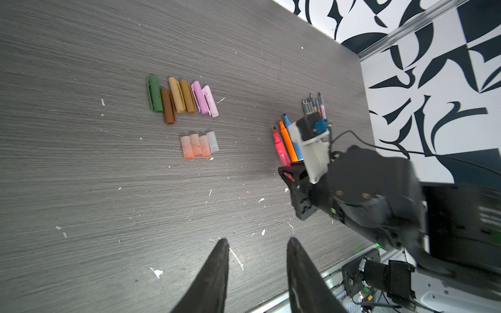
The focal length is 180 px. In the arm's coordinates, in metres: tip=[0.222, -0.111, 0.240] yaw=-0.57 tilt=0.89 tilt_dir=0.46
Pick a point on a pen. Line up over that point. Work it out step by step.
Pen: pixel (282, 131)
Spot straight below the gripper: (178, 217)
Offset right in the picture ≈ 0.222 m
Offset up in the picture ≈ 0.179 m
Picture right, in the arm's axes = (cos(yaw), sin(yaw)) = (cos(-0.57), sin(-0.57)) = (0.842, -0.540)
Picture up, in the arm's axes = (-sin(yaw), cos(yaw)) = (0.540, 0.842)
Move = offset right × picture right + offset up × picture up = 0.222 × (0.842, -0.540) + 0.179 × (0.540, 0.842) = (0.284, 0.031) m
New position = tip + move = (0.222, -0.111) + (0.284, 0.031) = (0.506, -0.080) m
Distance to move = √(0.284² + 0.031²) = 0.286 m
Already lined up (within 0.02 m)? 0.286 ≥ 0.02, so no
